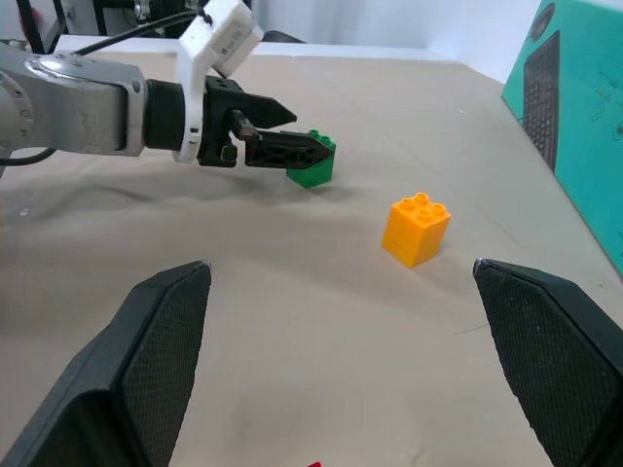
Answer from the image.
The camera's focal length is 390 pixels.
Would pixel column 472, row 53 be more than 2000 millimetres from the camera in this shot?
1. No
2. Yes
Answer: 1
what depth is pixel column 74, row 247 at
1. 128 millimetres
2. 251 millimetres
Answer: 2
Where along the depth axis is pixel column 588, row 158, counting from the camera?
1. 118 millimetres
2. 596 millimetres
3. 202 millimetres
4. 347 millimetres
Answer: 4
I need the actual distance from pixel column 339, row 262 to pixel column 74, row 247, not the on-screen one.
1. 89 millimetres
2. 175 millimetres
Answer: 2
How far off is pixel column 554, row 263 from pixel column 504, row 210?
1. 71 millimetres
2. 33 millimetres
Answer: 1
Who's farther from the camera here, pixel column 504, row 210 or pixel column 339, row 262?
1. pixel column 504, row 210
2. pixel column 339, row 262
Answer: 1
